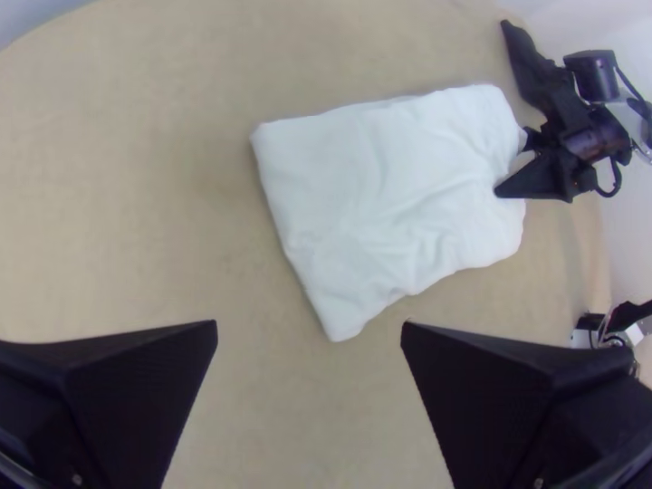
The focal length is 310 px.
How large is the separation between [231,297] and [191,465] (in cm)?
15.5

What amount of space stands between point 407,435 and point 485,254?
20.6 centimetres

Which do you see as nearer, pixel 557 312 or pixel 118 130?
pixel 118 130

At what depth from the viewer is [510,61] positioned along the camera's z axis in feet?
1.370

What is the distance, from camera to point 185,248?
0.215 metres

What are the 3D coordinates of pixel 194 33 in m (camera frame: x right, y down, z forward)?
(-0.119, -0.200, 0.224)

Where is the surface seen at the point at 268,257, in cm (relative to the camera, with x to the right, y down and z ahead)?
(-4.4, 1.0, 23.8)

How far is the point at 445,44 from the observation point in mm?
347

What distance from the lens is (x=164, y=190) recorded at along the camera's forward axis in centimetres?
21.1

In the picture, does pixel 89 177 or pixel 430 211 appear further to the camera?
pixel 430 211

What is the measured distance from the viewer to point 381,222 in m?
0.257

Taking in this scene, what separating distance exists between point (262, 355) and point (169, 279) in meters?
0.092

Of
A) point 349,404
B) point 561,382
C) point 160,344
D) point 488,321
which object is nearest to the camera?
point 561,382

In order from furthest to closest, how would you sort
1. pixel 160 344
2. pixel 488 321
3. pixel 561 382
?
pixel 488 321 → pixel 160 344 → pixel 561 382

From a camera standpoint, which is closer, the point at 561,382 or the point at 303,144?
the point at 561,382

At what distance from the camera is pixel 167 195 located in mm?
212

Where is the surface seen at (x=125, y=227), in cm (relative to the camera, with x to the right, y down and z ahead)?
(-14.8, -1.3, 19.8)

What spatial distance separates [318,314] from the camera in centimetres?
24.5

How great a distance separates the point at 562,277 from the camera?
1.366ft

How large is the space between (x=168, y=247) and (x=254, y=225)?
0.068 meters

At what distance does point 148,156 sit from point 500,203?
341 millimetres

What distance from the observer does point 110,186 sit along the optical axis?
7.64 inches

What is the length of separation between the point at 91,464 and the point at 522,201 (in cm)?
41.7
